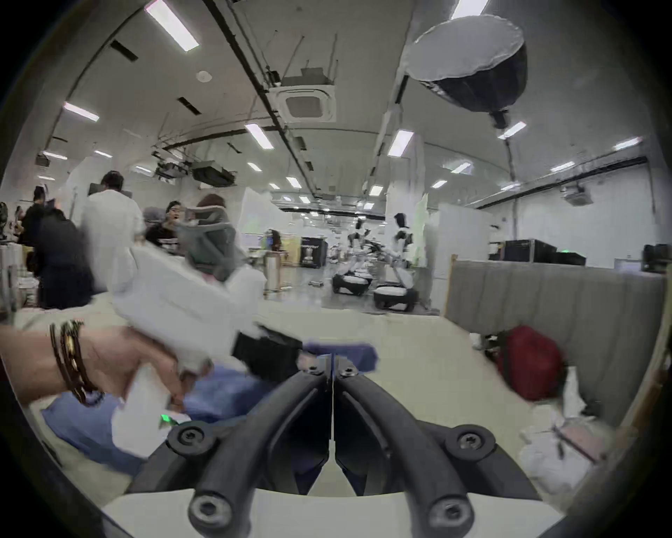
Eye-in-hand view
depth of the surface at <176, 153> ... 4.7 m
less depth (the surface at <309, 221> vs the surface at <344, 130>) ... the surface at <344, 130>
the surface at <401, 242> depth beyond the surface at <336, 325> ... 2.0 m
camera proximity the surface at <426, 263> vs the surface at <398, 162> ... the surface at <426, 263>
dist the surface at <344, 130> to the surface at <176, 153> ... 5.9 m
